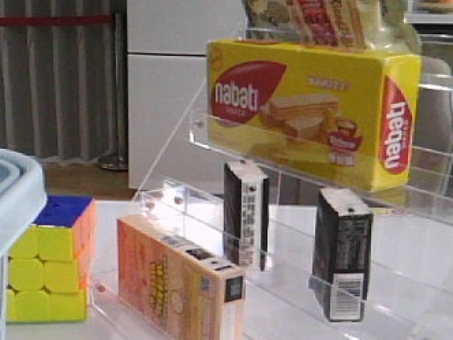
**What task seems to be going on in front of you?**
It looks like small packaged items are being placed on or picked from a clear display rack.

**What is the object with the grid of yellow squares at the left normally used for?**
Solving as a puzzle.

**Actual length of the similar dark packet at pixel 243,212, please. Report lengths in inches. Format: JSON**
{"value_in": 3.1}

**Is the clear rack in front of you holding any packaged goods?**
Yes, there are packaged goods on the clear rack.

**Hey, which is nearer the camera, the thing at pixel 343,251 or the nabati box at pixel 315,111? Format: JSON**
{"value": "thing at pixel 343,251"}

